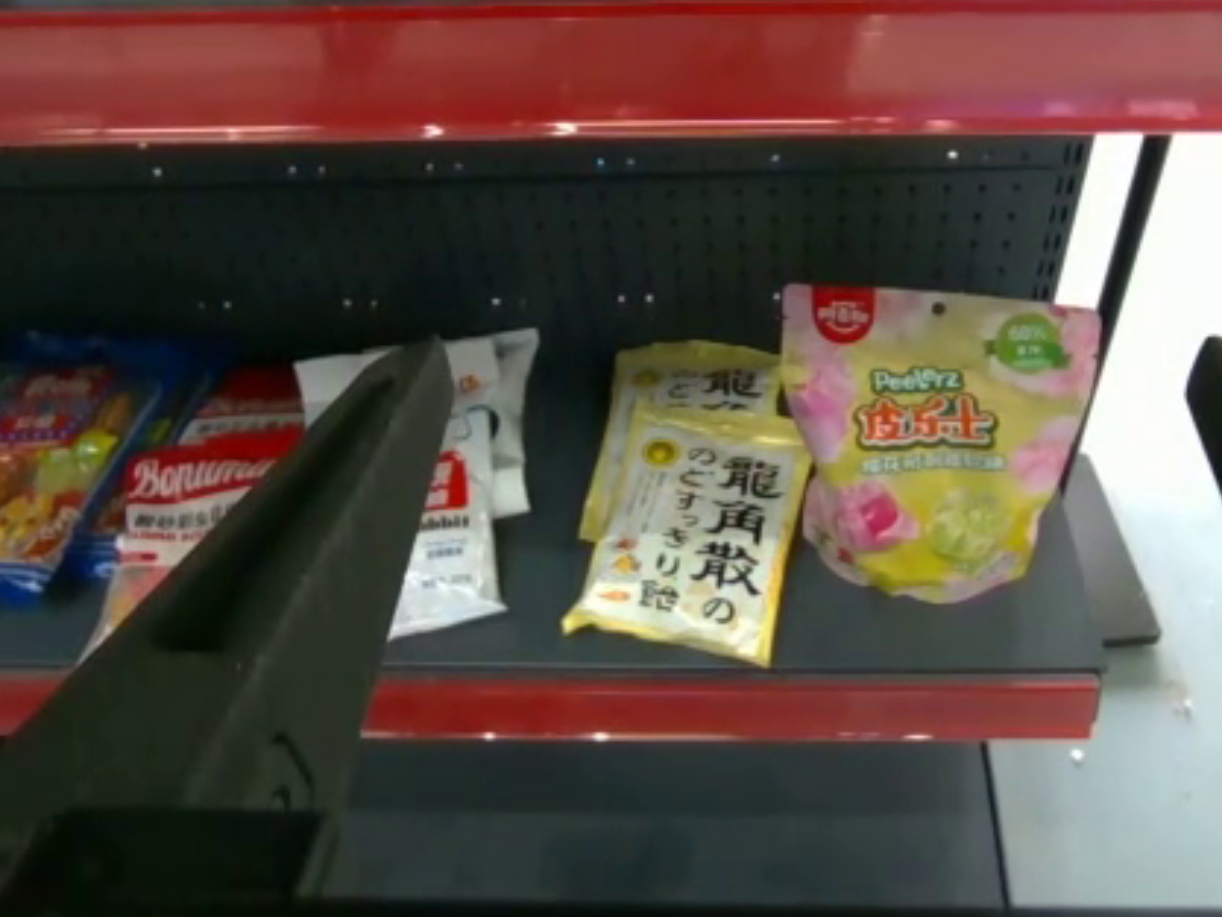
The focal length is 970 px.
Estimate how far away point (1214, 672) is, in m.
1.105
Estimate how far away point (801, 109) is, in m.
0.290
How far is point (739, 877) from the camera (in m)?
0.891
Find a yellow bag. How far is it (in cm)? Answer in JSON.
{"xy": [681, 590], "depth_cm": 60.0}
